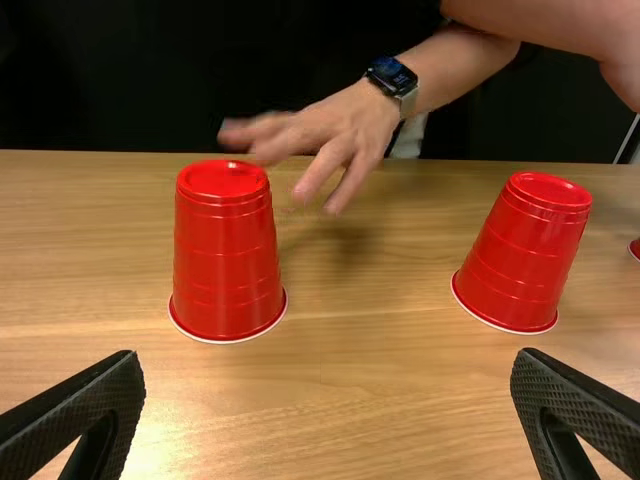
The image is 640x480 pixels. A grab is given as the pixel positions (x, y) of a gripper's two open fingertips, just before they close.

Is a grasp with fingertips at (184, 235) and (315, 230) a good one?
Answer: No

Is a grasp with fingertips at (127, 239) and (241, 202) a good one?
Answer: No

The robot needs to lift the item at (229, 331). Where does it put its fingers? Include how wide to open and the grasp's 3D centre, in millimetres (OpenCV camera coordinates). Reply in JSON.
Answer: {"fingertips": [[158, 224], [287, 218]], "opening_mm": 89, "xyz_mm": [-70, -12, 278]}

